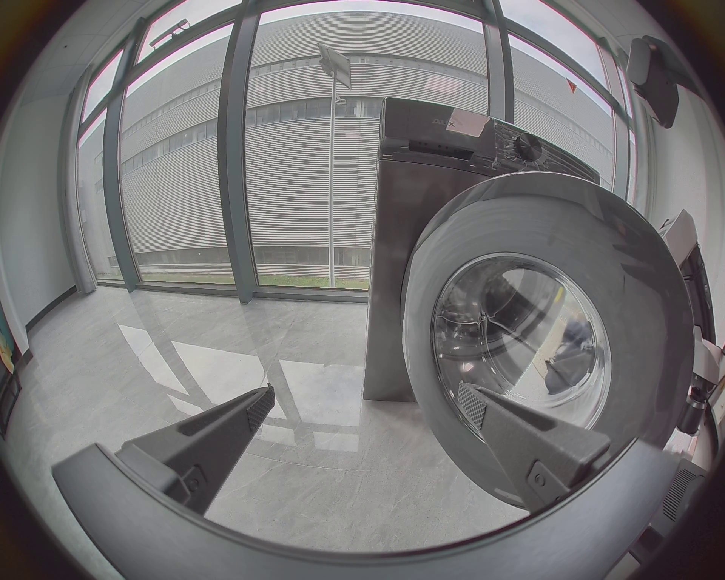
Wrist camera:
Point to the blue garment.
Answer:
not visible
